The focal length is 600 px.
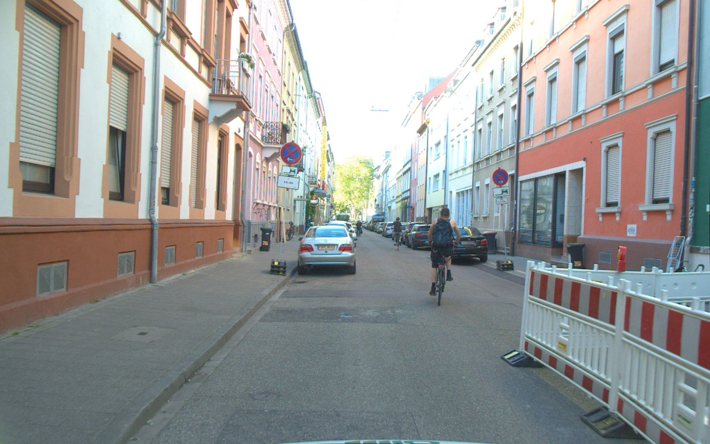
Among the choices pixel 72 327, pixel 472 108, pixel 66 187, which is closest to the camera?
pixel 72 327

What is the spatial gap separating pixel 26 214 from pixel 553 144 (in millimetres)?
20516

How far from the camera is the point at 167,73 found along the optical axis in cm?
1230

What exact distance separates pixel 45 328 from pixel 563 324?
5.88 meters

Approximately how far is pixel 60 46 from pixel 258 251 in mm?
15631

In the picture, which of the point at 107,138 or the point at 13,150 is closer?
the point at 13,150

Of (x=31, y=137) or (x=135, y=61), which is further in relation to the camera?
(x=135, y=61)

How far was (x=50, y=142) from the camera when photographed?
26.3ft

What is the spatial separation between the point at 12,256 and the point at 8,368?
182 cm

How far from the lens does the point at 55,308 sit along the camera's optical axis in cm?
771

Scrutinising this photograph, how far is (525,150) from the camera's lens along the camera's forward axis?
90.0 feet

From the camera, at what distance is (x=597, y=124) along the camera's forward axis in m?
19.6

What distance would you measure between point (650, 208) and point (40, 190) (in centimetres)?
1430

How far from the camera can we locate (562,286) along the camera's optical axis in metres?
5.97

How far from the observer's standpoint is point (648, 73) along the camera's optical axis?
16.4 metres

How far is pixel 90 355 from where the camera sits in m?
5.92

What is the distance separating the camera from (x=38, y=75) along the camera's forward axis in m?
7.66

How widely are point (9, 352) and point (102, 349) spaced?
834 mm

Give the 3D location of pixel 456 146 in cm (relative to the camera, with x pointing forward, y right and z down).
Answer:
(4471, 719, -512)

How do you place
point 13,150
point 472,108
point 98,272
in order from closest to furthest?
point 13,150
point 98,272
point 472,108

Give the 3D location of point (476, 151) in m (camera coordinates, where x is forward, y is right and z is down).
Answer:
(38.13, 7.36, -4.08)

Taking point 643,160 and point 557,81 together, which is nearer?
point 643,160

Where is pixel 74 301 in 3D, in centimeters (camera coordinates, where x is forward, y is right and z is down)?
(823, -395, 109)
